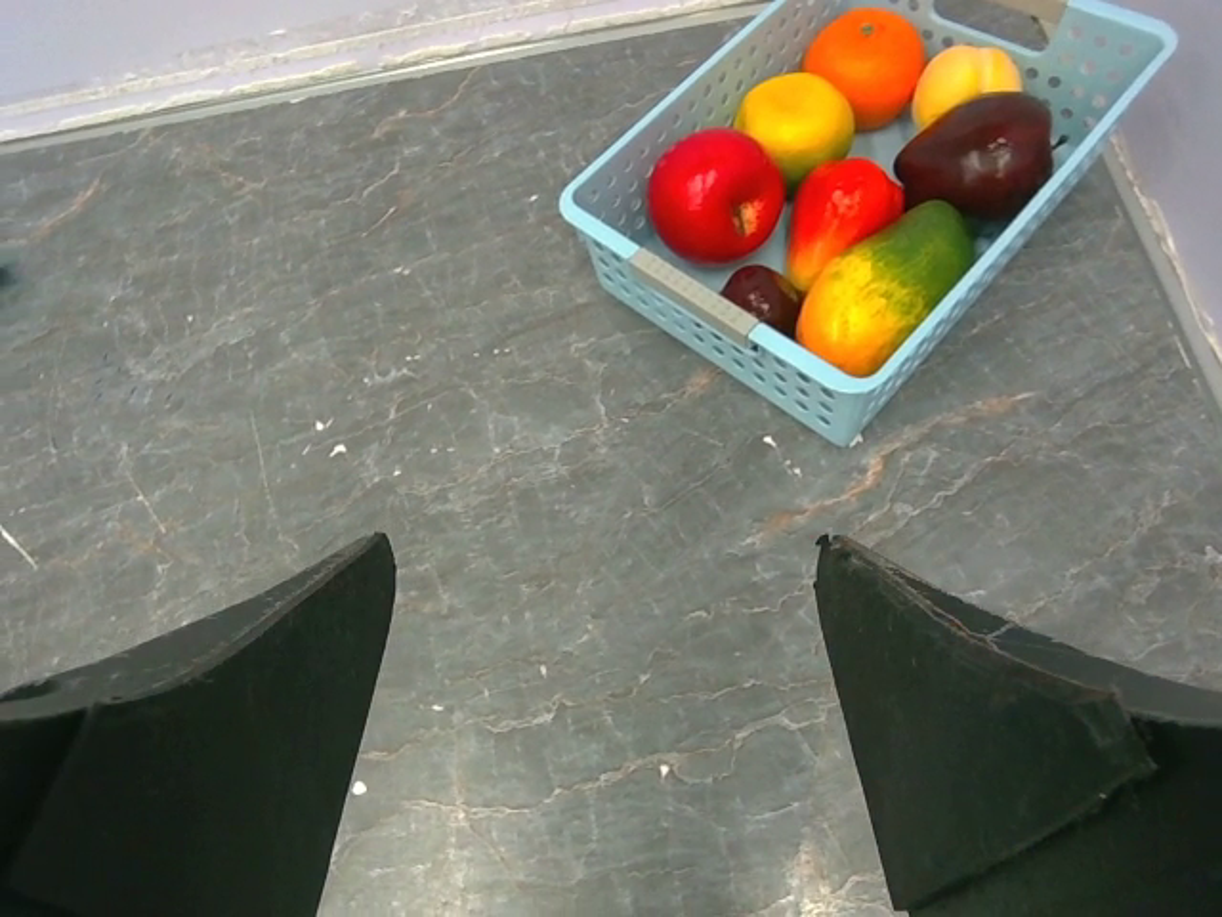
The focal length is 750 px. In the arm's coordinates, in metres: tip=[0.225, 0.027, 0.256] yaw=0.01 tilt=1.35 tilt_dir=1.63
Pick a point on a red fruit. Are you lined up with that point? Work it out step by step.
Red fruit: at (715, 186)
Going straight down, the gripper lands at: (697, 710)
Offset right in the image ≈ 0.029 m
Offset up in the image ≈ 0.274 m
Image right, in the arm's axes = (cos(yaw), sin(yaw)) = (cos(0.01), sin(0.01)) = (1.000, 0.010)
Image up, in the arm's axes = (-sin(yaw), cos(yaw)) = (-0.010, 1.000)
Move = offset right × image right + offset up × image up = 0.029 × (1.000, 0.010) + 0.274 × (-0.010, 1.000) = (0.026, 0.274) m
Goal = tip + move = (0.225, 0.027) + (0.026, 0.274) = (0.251, 0.301) m
Distance to move = √(0.026² + 0.274²) = 0.275 m
Lined up (within 0.02 m)? 0.275 ≥ 0.02, so no
